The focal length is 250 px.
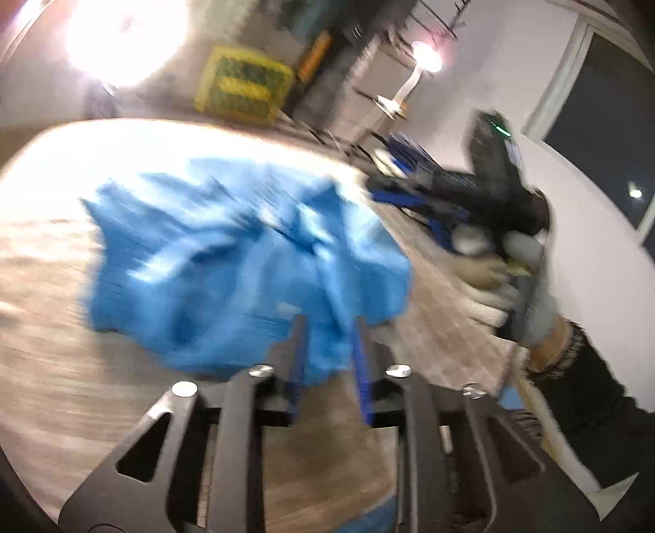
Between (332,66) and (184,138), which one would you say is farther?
(332,66)

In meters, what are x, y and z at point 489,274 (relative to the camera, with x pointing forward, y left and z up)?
(0.140, -0.106, -0.009)

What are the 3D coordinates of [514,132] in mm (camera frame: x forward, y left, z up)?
(946, -1010, 684)

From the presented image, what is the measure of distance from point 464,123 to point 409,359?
1.550 metres

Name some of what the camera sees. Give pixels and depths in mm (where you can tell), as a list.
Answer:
- wooden table (49, 369)
- yellow crate (241, 82): 743 mm
- blue garment (229, 262)

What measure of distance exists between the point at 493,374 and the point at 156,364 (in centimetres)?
38.2

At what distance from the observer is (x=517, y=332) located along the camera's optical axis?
0.124 meters

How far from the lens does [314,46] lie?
2.512 ft

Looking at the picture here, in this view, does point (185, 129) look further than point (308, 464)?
Yes

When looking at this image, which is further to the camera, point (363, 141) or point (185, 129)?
point (363, 141)

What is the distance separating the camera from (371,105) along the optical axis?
1.203 metres

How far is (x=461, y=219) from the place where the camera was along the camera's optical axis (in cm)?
15.3

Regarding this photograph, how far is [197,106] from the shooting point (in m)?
0.741

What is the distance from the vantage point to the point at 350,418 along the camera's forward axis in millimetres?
173

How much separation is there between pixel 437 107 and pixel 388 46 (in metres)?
0.665

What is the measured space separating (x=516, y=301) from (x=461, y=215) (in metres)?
0.069

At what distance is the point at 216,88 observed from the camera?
0.719 metres

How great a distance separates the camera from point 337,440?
154 mm
